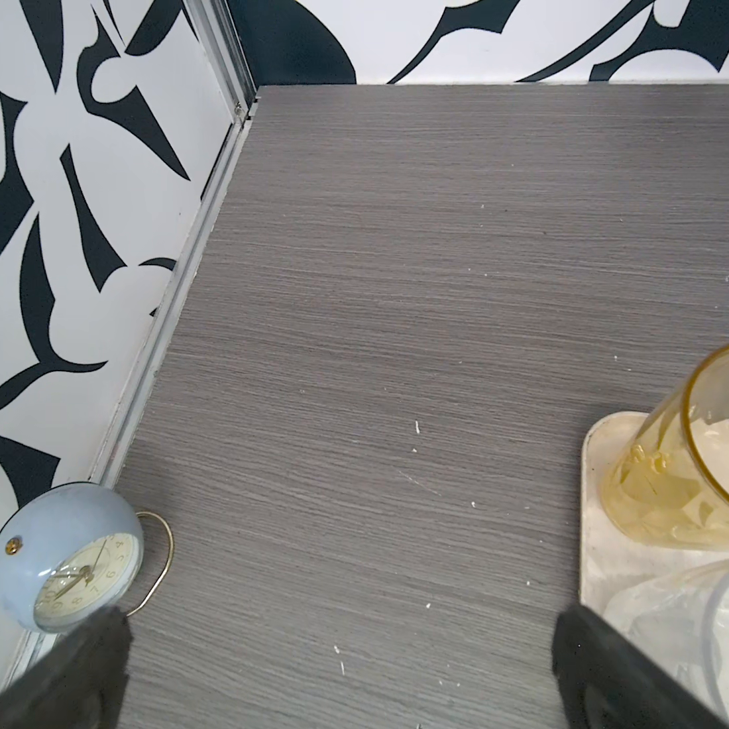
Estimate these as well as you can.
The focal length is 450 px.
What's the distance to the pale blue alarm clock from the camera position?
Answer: roughly 270mm
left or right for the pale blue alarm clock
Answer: left
